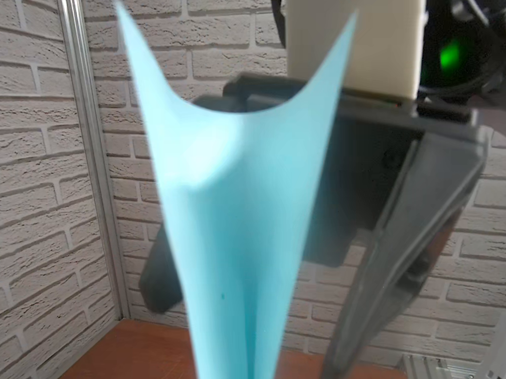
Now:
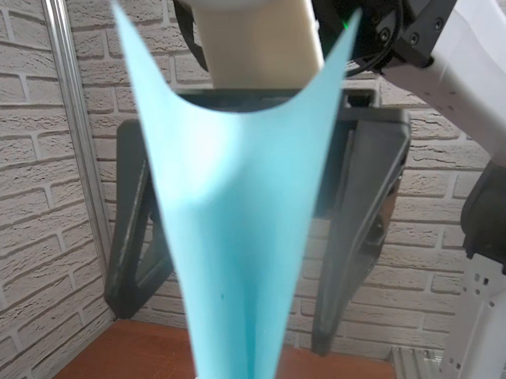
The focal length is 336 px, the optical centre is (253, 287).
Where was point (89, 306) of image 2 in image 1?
[95, 305]
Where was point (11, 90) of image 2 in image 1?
[22, 81]
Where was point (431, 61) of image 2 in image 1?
moved
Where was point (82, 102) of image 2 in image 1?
[93, 95]
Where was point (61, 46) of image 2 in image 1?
[73, 36]
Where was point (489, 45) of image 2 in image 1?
moved
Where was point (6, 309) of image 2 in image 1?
[12, 308]
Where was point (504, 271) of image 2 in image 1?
moved
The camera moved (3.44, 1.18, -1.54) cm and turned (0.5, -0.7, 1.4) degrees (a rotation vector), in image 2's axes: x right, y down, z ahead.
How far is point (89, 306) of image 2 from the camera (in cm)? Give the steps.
Same point in image 1: (95, 305)
Lens distortion: small
Without the rotation = (95, 305) rotated by (-0.5, 0.7, -1.4) degrees = (100, 312)
Disparity in x = 100 − 89 = 11 px
Pixels from centre = 100 − 253 = -153 px
Depth = (focal length × move right − pixels from centre × move ahead) ÷ disparity = (336 × 3.44 − (-153) × (-1.54)) ÷ 11 = (1155.84 − 235.62) ÷ 11 = 920.22 ÷ 11 = 83.7 cm
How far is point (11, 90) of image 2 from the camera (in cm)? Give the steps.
Same point in image 1: (22, 81)
Lens distortion: small, but non-square pixels can throw off triangulation
Estimated depth ≈ 60.6 cm
